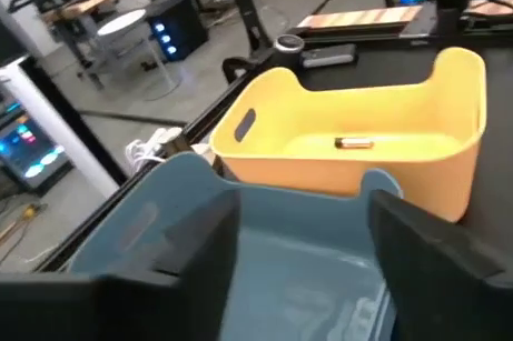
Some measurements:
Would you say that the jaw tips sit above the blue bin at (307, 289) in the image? yes
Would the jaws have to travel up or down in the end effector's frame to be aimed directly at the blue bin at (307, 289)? down
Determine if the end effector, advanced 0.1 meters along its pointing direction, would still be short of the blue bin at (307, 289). yes
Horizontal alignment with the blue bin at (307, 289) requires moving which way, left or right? right
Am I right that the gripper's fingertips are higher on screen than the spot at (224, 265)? yes
